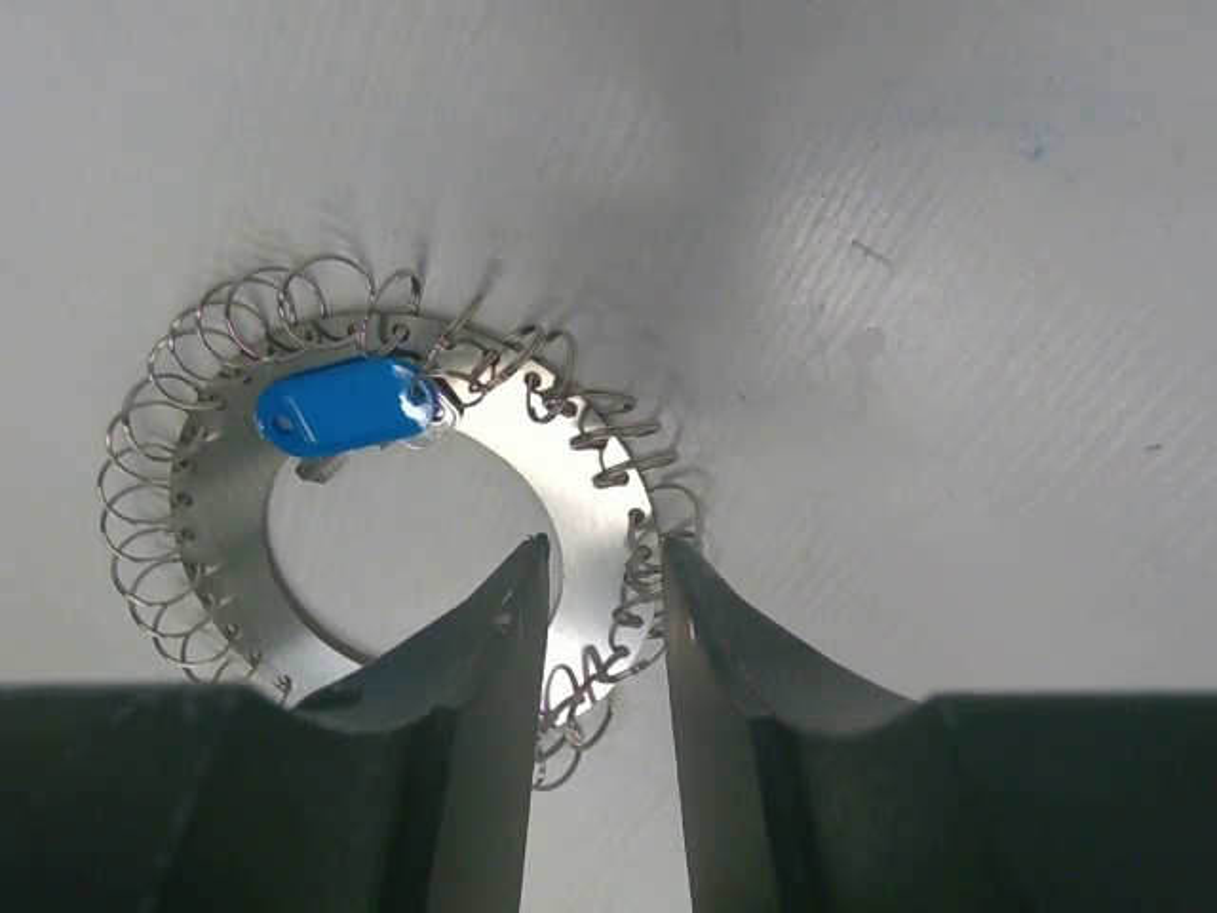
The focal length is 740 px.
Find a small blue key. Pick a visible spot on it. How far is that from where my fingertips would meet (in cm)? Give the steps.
Where the fingertips would meet: at (603, 554), depth ≈ 14.9 cm
Small blue key: at (318, 413), depth ≈ 18.8 cm
Forward = object depth - fingertip depth = 18.8 - 14.9 = 3.9 cm
Right of the fingertips ≈ -7.3 cm
Down from the fingertips ≈ -3.1 cm
Straight-line distance = sqrt(forward^2 + right^2 + down^2) = sqrt(3.9^2 + (-7.3)^2 + (-3.1)^2) = 8.8 cm
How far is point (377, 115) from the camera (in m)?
0.163
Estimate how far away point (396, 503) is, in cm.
20.5
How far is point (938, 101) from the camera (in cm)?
15.0
